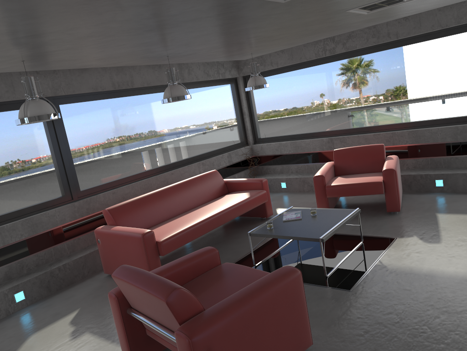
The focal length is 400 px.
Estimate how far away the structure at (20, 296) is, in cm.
481.2
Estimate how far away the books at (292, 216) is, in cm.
507.0
